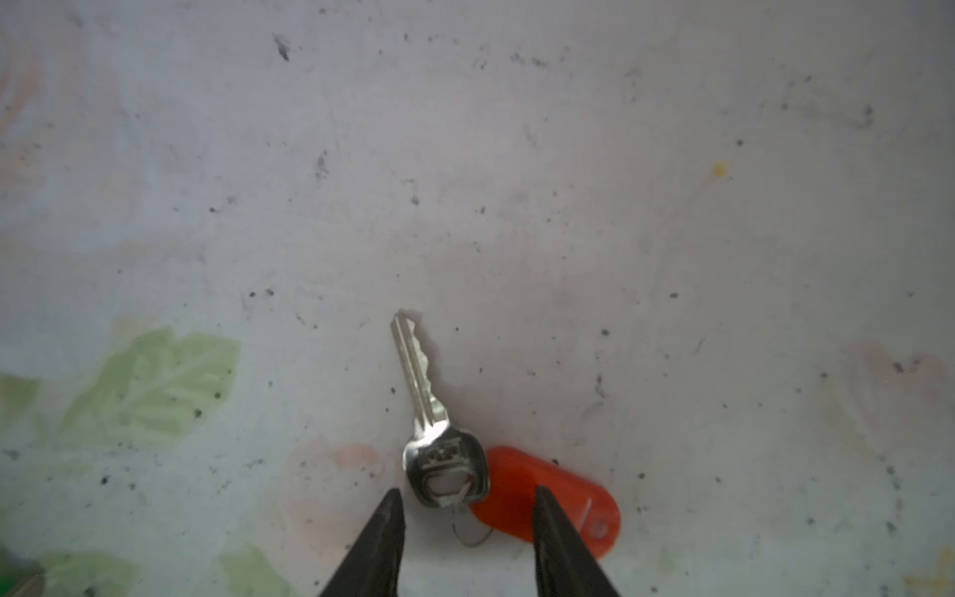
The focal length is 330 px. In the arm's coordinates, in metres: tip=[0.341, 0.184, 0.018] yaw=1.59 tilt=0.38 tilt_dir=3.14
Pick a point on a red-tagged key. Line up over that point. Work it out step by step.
Red-tagged key: pixel (519, 471)
Going straight down, the gripper lands at: (464, 503)
Error right in the picture: about 0.016 m
Error up in the picture: about 0.007 m
Picture right, in the arm's axes = (cos(yaw), sin(yaw)) = (cos(1.59), sin(1.59)) = (-0.019, 1.000)
Picture up, in the arm's axes = (-sin(yaw), cos(yaw)) = (-1.000, -0.019)
Move = error right * picture right + error up * picture up = 0.016 * (-0.019, 1.000) + 0.007 * (-1.000, -0.019) = (-0.007, 0.016) m
New position = tip + move = (0.341, 0.184) + (-0.007, 0.016) = (0.334, 0.200) m
Length of the move = sqrt((-0.007)^2 + 0.016^2) = 0.017 m
Lined up before the move (within 0.02 m)? 0.017 < 0.02, so yes
